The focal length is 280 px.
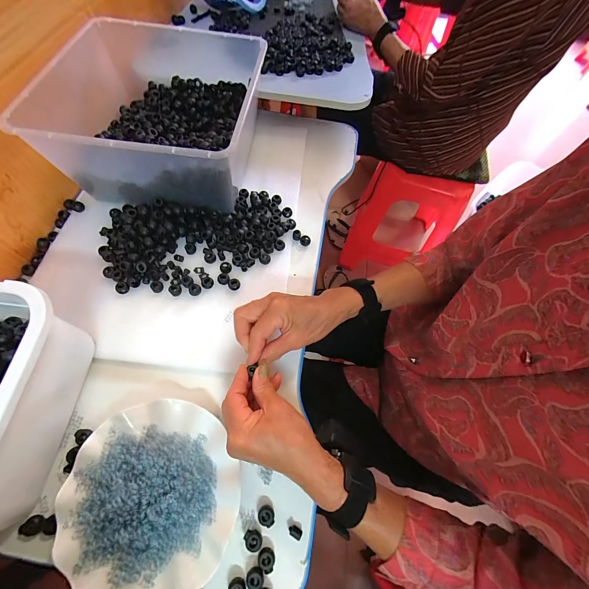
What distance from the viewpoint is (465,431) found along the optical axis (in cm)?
28.9

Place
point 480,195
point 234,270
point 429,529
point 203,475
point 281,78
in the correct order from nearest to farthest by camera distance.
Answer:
point 429,529 < point 203,475 < point 234,270 < point 281,78 < point 480,195

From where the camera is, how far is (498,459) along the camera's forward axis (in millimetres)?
250

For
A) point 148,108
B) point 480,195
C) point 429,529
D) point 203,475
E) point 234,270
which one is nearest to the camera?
point 429,529

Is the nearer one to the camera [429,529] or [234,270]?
[429,529]

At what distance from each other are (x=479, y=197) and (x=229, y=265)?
4.088 feet

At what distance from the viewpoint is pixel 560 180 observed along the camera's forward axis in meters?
0.252

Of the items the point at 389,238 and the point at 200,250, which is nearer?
the point at 200,250

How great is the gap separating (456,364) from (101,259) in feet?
1.671

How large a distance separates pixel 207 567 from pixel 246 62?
0.783 meters

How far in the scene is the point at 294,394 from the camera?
0.371 metres

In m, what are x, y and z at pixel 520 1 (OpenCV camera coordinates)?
(0.373, -0.484, 0.455)

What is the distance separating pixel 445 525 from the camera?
26.9cm

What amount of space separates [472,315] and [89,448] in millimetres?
456

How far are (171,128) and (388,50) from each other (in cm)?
58.2

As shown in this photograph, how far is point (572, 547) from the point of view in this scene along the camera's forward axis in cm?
17.1

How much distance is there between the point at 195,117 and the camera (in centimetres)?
52.6

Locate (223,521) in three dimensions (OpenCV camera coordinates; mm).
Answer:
(-74, 237, 287)

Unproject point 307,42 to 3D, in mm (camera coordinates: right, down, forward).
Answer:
(29, -555, 606)

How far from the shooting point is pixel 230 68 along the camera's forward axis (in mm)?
582

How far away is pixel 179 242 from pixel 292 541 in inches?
16.58

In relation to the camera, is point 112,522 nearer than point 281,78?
Yes

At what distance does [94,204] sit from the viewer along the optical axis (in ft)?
1.589
